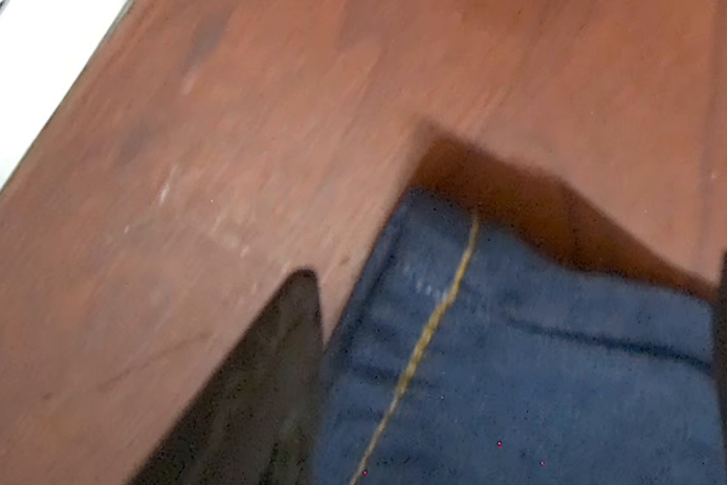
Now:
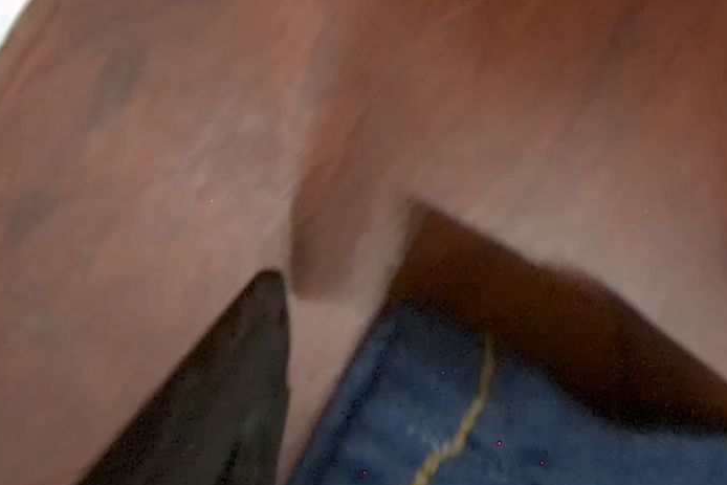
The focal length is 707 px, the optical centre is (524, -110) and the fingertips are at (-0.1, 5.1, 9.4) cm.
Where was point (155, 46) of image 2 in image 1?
[236, 8]
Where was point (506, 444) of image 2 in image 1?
[488, 287]
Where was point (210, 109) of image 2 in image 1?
[273, 53]
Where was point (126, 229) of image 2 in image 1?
[208, 149]
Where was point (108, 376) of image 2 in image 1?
[186, 273]
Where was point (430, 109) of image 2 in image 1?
[429, 47]
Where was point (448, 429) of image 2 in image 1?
[447, 278]
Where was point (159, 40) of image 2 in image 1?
[240, 4]
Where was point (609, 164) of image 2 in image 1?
[555, 82]
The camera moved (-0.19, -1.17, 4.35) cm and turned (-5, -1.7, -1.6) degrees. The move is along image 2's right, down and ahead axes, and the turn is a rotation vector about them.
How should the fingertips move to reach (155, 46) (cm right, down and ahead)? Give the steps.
Same point in image 1: (236, 8)
Lens distortion: small
Without the rotation = (236, 8) rotated by (5, 1.7, 1.6) degrees = (261, -63)
Shift in y = -63 - 46 = -109 px
Pixels from centre = -63 - (-110) = 47 px
Depth = (focal length × move down - pixels from centre × move ahead) / shift = (707 × (-1.17) - 47 × 4.35) / (-109) = (-827.19 - 204.45) / (-109) = -1031.64 / (-109) = 9.5 cm
Right of the camera ≈ -4.9 cm
Down from the camera ≈ 1.9 cm
Offset = (right, down, depth) - fingertips = (-4.9, 1.9, 9.5) - (-0.1, 5.1, 9.4) = (-4.8, -3.2, 0.1) cm
Would the fingertips close on that exact spot? no
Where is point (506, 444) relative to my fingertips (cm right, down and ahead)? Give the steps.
Same point in image 1: (488, 287)
Lens distortion: small
Without the rotation = (488, 287) rotated by (5, 1.7, 1.6) degrees = (500, 208)
Shift in y = 208 - 444 = -236 px
Pixels from centre = 208 - (-110) = 318 px
Depth = (focal length × move down - pixels from centre × move ahead) / shift = (707 × (-1.17) - 318 × 4.35) / (-236) = (-827.19 - 1383.3) / (-236) = -2210.49 / (-236) = 9.4 cm
Right of the camera ≈ -0.2 cm
Down from the camera ≈ 6.9 cm
Offset = (right, down, depth) - fingertips = (-0.2, 6.9, 9.4) - (-0.1, 5.1, 9.4) = (-0.1, 1.8, 0.0) cm
Would the fingertips close on that exact spot? maybe
